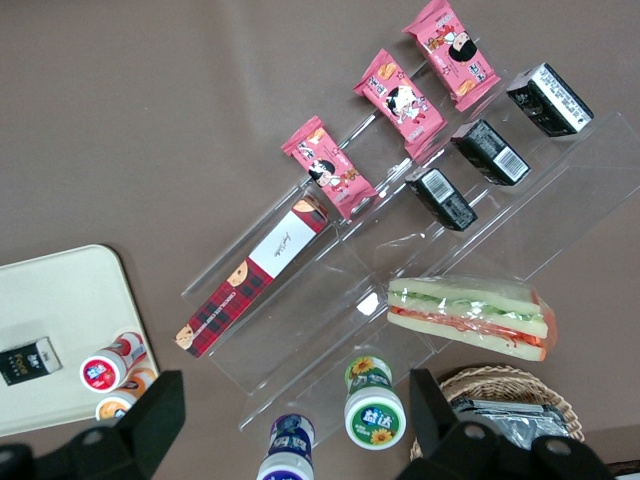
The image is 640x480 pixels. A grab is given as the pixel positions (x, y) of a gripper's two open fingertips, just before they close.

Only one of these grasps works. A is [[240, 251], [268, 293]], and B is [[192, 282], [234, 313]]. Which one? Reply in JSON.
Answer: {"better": "A", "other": "finger_hits_object"}

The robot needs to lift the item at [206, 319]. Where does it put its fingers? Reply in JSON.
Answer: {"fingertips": [[234, 258], [271, 291]]}

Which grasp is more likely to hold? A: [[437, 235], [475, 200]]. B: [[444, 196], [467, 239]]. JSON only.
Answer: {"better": "A", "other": "finger_hits_object"}

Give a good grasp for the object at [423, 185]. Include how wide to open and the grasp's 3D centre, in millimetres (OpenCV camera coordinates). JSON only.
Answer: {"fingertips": [[419, 213], [457, 180]], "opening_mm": 53, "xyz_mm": [125, -47, 422]}

